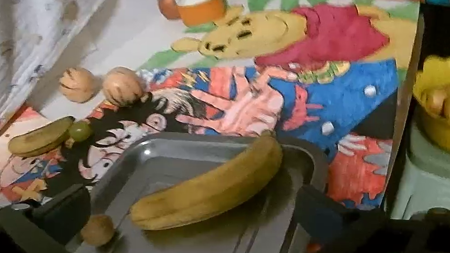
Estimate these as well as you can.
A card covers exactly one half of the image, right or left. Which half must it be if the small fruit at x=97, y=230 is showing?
Right
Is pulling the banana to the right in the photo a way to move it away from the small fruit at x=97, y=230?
Yes
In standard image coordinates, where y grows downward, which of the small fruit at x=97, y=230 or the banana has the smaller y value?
The banana
